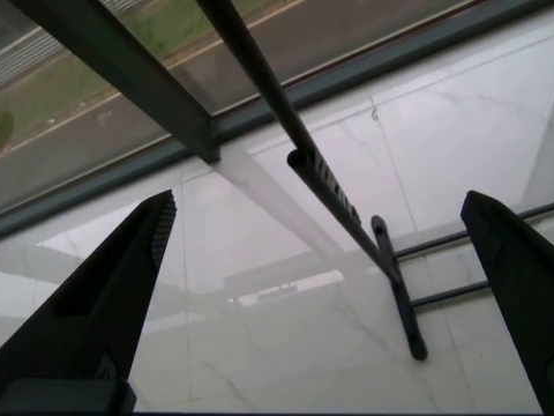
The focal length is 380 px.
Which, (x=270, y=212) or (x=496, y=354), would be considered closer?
(x=496, y=354)

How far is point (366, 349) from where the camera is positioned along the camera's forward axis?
1008 mm

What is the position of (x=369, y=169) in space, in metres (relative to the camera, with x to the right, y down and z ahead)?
(0.285, -0.120, 1.164)

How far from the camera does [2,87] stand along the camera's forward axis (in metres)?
1.075

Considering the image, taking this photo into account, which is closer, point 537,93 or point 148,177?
point 537,93

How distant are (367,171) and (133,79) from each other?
718mm

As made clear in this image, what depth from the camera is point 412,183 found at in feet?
3.618

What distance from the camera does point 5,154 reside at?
4.271 feet

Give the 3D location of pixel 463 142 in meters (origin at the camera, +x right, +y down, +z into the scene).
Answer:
(0.538, -0.189, 1.082)

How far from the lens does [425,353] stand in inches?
36.88

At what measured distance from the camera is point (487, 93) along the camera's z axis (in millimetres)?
1096

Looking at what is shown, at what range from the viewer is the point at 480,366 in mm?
904

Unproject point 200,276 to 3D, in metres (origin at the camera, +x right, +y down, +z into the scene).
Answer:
(-0.252, 0.224, 1.241)

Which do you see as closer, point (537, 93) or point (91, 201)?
point (537, 93)

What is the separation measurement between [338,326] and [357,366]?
0.113m

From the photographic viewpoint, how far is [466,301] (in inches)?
37.78

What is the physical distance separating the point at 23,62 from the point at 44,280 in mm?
806

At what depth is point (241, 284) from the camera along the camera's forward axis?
1.186m

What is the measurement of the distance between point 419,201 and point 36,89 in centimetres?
114.9

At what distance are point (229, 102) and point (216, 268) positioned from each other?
57.5 cm

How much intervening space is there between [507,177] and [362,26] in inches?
24.15
